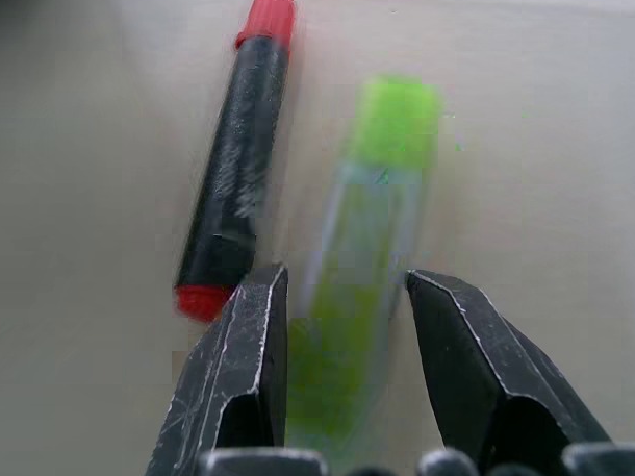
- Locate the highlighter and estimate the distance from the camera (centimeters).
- <367, 245>, 11 cm
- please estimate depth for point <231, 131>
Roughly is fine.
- 12 cm
